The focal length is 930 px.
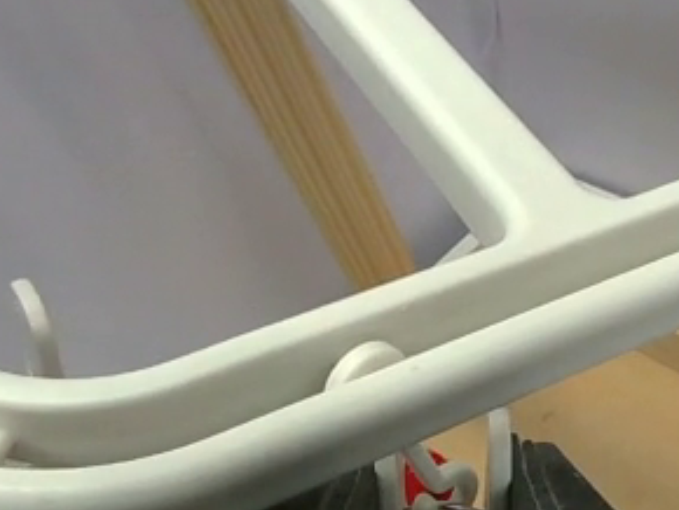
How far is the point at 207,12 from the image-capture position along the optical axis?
1.712ft

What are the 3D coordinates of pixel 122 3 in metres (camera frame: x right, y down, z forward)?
(-0.138, -0.161, 0.628)

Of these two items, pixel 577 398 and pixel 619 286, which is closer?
pixel 619 286

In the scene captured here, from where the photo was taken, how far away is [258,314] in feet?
2.556

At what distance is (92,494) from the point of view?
91 millimetres

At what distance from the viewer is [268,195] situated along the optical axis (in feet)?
2.445

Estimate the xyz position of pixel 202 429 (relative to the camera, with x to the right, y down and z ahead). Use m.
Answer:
(-0.014, 0.019, 0.100)

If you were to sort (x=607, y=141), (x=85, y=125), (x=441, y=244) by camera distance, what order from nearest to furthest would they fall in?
(x=85, y=125)
(x=607, y=141)
(x=441, y=244)

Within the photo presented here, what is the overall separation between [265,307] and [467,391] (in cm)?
68.6

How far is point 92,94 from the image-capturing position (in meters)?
0.635

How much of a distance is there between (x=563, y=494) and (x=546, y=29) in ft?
2.192

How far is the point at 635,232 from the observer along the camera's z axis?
11.5 cm

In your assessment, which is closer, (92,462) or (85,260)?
(92,462)

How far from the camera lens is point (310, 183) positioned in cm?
59.6

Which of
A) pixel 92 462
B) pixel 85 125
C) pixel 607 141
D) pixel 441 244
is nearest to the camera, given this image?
pixel 92 462

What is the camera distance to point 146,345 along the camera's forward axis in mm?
724

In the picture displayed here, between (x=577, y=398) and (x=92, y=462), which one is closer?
(x=92, y=462)

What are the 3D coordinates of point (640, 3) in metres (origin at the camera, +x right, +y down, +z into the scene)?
(0.208, -0.173, 0.630)

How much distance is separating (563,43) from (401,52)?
0.613m

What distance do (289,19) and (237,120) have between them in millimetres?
171

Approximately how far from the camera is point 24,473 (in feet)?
0.309

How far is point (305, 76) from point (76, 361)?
0.283m
